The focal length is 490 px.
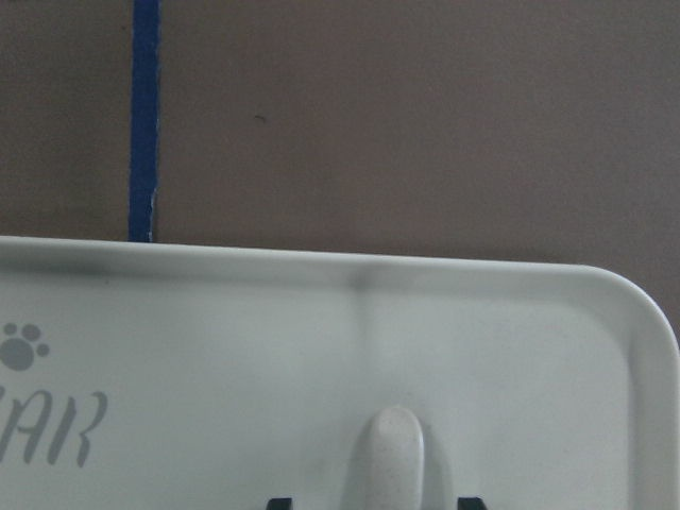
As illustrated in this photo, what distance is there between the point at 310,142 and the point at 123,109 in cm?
6.7

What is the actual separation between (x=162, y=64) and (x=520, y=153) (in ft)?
0.437

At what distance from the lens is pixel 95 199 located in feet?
0.564

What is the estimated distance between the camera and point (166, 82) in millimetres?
177

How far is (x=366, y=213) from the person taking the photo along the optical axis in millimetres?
175

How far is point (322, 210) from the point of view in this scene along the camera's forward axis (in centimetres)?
17.4

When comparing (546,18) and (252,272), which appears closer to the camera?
(252,272)

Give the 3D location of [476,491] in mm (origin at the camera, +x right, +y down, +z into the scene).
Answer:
(45, 77, 163)

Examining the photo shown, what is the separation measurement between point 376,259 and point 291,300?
0.032 metres

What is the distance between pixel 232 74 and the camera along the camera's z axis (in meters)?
0.178

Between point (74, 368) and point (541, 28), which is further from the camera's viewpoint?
point (541, 28)

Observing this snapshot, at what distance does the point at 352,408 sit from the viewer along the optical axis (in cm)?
16.5

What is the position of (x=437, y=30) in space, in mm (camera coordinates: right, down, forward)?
(36, -84, 183)

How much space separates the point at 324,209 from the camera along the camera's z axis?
175 millimetres

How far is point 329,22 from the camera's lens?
0.596 feet

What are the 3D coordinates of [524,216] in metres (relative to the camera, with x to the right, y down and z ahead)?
(0.066, -0.015, 0.177)

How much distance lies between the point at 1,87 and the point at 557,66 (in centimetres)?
20.1

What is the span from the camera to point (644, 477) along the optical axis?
0.540 feet

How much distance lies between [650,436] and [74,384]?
192 mm

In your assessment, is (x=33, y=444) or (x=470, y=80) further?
(x=470, y=80)

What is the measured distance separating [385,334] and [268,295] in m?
0.042
